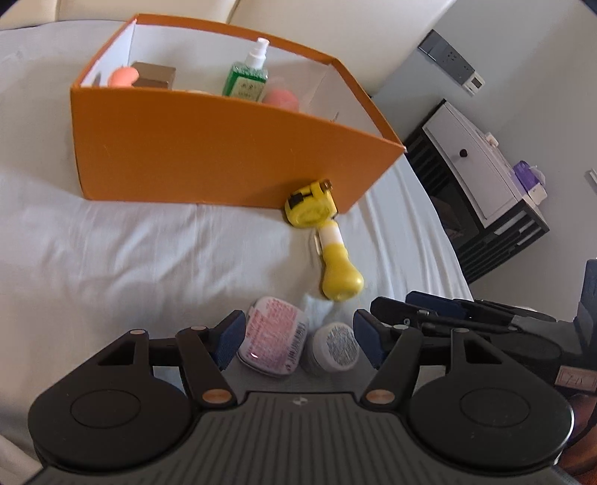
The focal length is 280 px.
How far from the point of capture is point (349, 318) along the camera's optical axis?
253 mm

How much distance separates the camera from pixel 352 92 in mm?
308

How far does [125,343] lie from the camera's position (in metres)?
0.08

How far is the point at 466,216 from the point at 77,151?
1265mm

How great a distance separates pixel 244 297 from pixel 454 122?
87.0 centimetres

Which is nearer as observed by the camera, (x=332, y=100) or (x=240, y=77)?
(x=240, y=77)

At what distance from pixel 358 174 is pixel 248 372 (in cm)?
20.6

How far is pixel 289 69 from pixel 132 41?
0.22 m

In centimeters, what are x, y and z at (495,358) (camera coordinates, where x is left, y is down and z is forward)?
(-6.2, 3.4, 6.7)

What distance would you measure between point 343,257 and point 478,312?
13.2cm

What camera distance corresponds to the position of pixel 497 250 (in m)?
0.75

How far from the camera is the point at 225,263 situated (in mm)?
225

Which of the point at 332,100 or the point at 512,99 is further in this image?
the point at 512,99

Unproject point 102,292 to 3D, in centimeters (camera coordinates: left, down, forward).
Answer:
(14.2, 3.0, 16.3)

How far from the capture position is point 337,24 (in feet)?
1.59

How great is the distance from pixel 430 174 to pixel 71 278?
1.25 metres

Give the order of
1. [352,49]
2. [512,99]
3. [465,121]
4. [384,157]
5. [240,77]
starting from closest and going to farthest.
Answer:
[384,157], [240,77], [352,49], [465,121], [512,99]

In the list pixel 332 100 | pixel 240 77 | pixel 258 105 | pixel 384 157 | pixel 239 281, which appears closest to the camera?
pixel 258 105

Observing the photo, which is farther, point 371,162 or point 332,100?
point 332,100

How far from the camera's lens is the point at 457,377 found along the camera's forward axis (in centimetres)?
6.1

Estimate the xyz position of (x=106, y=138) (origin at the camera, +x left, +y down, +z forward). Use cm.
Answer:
(13.4, -7.8, 14.8)

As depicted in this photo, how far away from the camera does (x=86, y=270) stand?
0.16 m

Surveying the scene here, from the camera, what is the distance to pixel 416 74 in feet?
2.30
